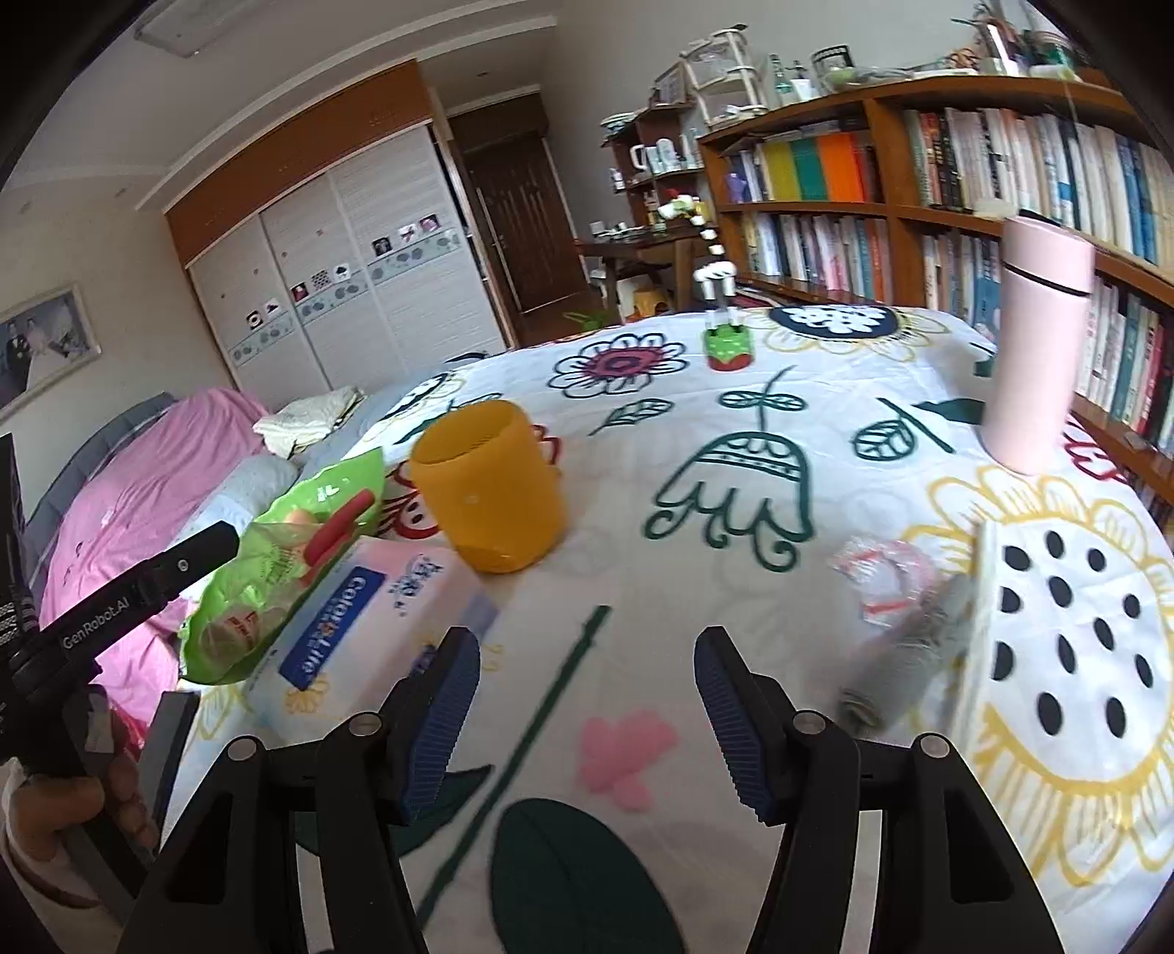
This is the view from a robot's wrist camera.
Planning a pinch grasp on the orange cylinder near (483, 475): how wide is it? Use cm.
That'd be about 6.6 centimeters.
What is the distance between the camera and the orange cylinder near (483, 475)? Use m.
Somewhere near 0.211 meters.
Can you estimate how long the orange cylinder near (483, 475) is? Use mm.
97 millimeters or so.
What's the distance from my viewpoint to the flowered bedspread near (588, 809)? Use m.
It's 0.145 meters away.
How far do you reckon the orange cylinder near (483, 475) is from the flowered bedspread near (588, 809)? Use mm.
Close to 154 millimeters.
